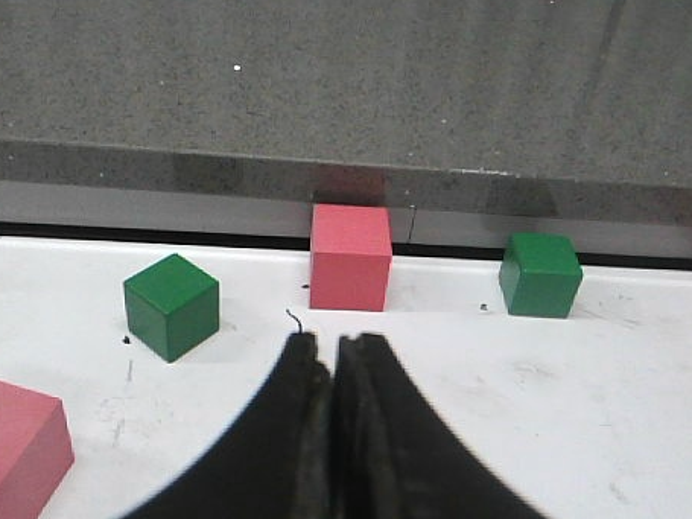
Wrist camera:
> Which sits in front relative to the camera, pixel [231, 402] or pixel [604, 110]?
pixel [231, 402]
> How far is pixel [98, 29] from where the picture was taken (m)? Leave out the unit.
0.722
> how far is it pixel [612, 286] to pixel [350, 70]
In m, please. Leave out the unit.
0.308
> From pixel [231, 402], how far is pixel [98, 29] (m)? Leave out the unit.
0.417
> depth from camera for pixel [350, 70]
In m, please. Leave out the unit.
0.704
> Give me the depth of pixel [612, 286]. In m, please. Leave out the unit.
0.642
